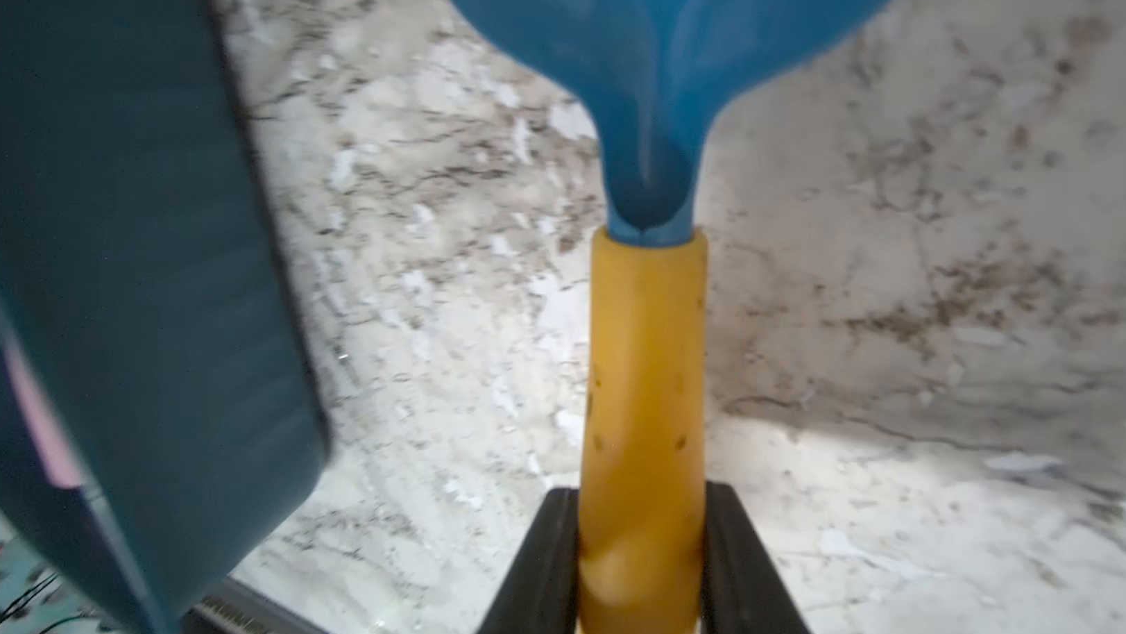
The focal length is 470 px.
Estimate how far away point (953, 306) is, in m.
0.086
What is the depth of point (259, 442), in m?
0.163
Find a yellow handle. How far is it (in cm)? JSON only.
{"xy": [640, 503], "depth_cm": 7.1}
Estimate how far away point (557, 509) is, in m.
0.083
